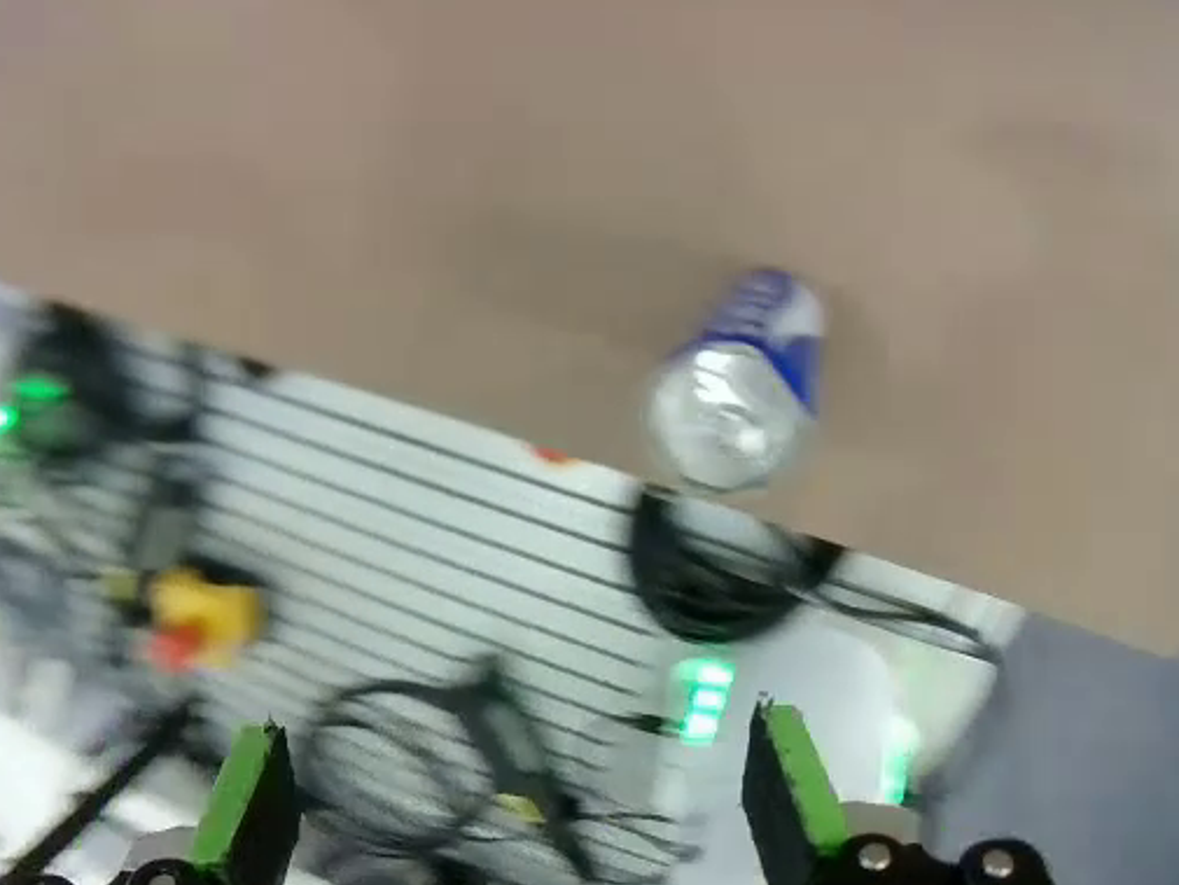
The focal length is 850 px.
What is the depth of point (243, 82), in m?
0.389
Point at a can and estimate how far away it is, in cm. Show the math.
Position in the image: (734, 398)
Edge pixels: (694, 338), (804, 435)
Size in pixels = √((804 − 694)² + (435 − 338)²) = 147 px
Actual size ≈ 4.4 cm
Distance = focal length × actual size ÷ size in pixels = 850 × 4.4 ÷ 147 = 25.4 cm
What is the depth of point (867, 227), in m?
0.320
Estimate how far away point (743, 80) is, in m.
0.314
